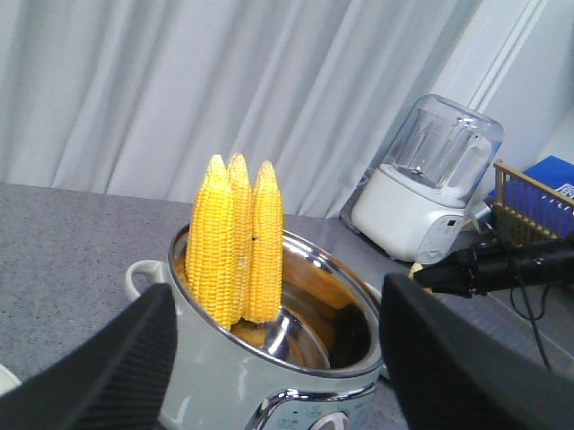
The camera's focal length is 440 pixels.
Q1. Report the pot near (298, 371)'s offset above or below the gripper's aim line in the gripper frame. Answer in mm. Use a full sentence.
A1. The TCP, moving up or down in the gripper's frame to center on the pot near (298, 371), needs to go 180 millimetres down.

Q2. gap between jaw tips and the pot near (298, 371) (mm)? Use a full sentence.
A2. From the fingertips, the distance to the pot near (298, 371) comes to 247 millimetres.

